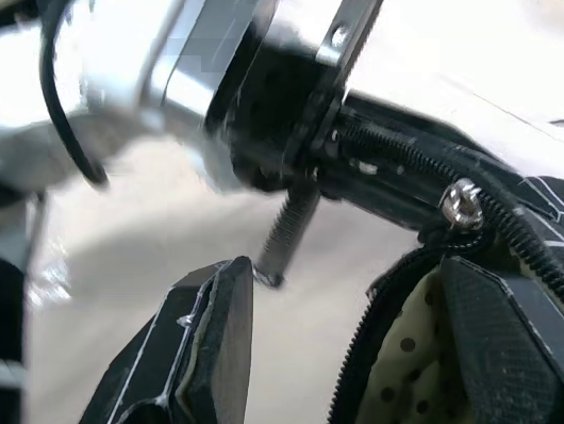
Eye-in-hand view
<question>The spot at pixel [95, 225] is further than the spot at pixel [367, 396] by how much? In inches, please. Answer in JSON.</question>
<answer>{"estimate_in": 10.2}</answer>
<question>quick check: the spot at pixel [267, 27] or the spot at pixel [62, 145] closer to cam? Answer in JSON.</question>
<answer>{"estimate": "spot at pixel [267, 27]"}</answer>
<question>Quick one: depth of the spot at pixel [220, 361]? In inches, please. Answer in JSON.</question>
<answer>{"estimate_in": 2.5}</answer>
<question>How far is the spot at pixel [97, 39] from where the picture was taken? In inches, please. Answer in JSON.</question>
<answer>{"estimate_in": 3.9}</answer>
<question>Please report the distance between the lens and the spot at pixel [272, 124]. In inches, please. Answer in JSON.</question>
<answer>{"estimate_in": 4.6}</answer>
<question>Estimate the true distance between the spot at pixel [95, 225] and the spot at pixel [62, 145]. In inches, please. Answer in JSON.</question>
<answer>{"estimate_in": 6.9}</answer>
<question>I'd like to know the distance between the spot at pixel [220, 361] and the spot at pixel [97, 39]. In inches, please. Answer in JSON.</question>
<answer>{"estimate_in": 3.1}</answer>
